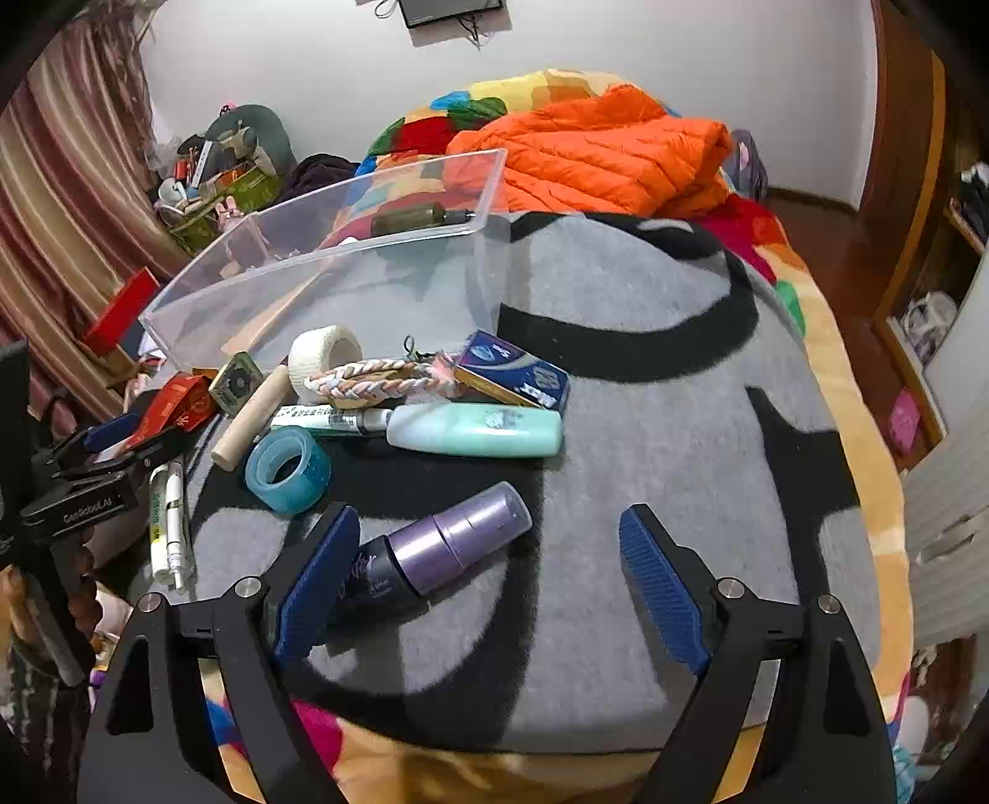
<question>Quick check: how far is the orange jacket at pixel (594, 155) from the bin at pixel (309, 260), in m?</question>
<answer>Around 0.44 m, point to point.</answer>
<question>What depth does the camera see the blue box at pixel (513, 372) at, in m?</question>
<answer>The blue box at pixel (513, 372) sits about 0.16 m away.</answer>
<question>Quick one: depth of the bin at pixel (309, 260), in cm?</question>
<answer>Its depth is about 16 cm.</answer>
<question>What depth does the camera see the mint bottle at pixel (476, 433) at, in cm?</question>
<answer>Somewhere near 15 cm.</answer>
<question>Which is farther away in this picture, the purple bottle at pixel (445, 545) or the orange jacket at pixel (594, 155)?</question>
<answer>I'd go with the orange jacket.</answer>
